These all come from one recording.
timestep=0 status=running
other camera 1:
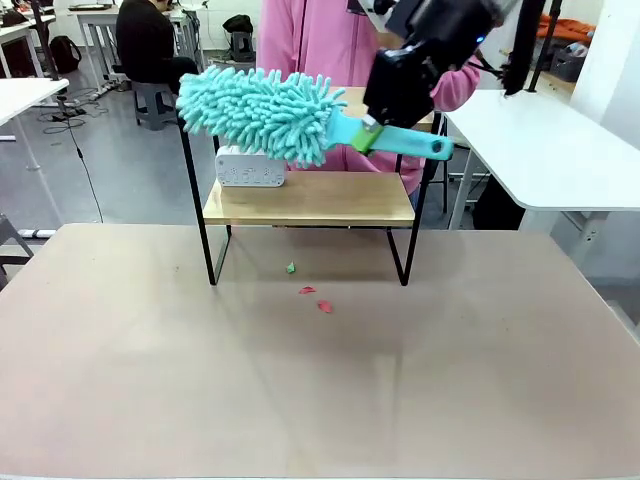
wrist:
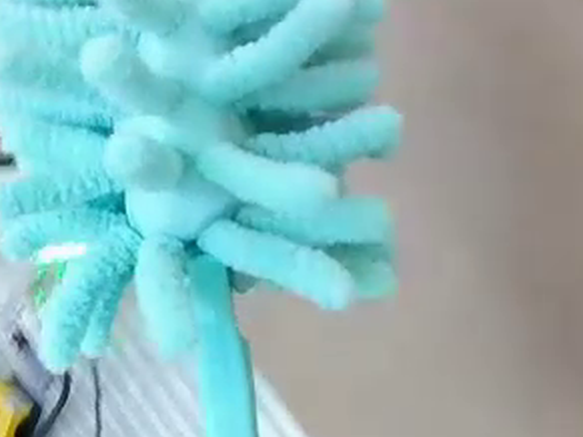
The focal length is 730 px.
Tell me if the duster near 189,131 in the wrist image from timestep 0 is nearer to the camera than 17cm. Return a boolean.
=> True
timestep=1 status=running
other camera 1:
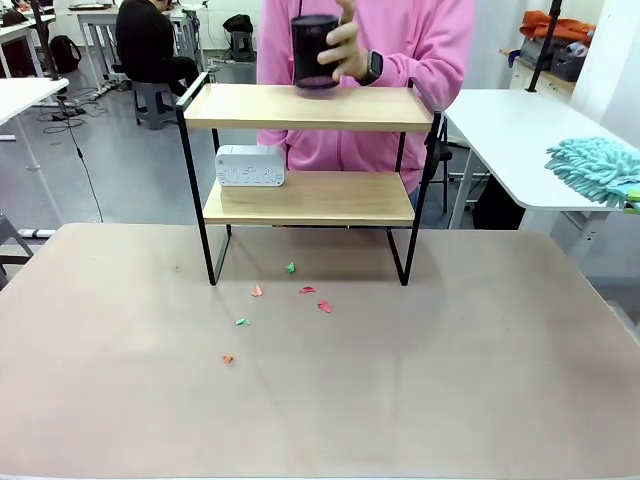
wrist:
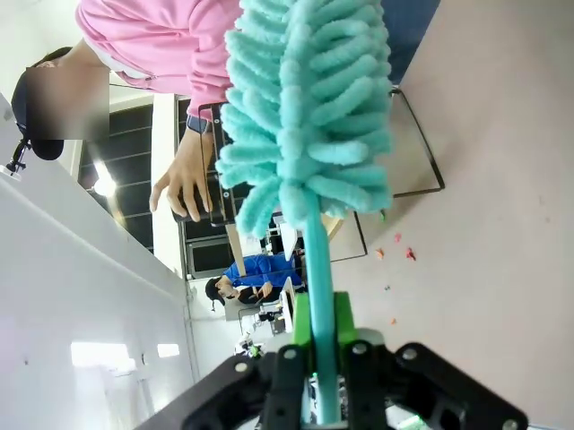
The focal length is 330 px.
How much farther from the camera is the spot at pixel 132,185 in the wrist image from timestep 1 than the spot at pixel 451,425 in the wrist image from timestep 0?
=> 632.8cm.
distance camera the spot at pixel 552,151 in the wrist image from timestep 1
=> 25.1cm.
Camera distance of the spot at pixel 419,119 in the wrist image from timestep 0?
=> 50.3cm.
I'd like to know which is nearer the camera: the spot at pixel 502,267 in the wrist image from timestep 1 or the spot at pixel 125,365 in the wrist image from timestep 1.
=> The spot at pixel 502,267 in the wrist image from timestep 1.
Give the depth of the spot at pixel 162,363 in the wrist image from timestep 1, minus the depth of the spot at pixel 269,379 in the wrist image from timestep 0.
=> 371.2cm.
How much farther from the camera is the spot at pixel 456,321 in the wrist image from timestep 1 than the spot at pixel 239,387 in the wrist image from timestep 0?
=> 34.2cm.
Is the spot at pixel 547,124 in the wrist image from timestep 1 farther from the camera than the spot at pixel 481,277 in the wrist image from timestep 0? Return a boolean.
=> False
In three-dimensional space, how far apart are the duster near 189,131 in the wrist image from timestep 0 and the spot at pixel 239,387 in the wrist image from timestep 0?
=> 4.8cm.
